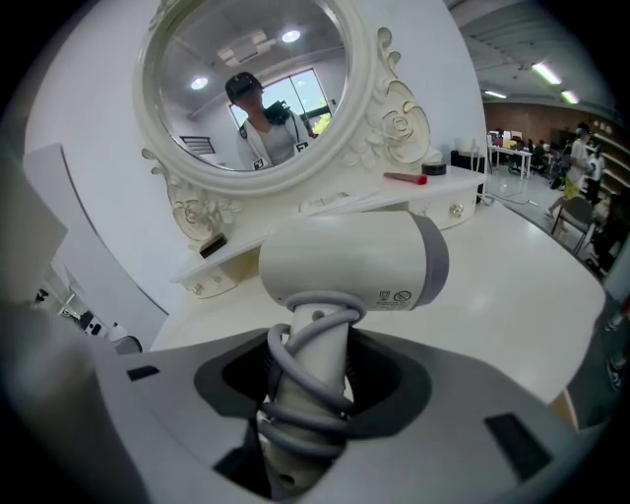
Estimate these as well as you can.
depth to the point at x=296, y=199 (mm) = 312
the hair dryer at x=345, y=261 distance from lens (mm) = 78
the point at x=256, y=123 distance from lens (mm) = 242
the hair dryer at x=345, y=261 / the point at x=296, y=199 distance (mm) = 271
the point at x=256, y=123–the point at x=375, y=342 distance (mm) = 401
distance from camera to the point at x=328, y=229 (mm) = 86
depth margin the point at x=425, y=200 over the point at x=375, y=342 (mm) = 132
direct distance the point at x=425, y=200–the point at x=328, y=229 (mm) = 220
